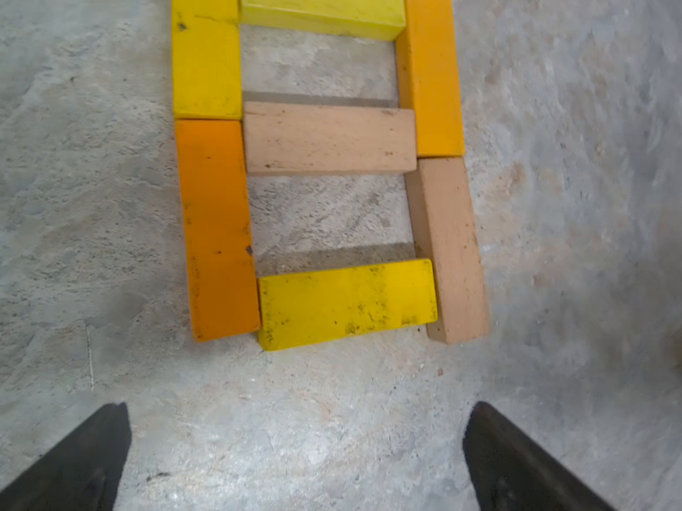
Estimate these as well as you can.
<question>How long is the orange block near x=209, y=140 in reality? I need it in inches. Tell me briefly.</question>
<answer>That's around 3.4 inches.</answer>
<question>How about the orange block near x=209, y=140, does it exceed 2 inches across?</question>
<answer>No</answer>
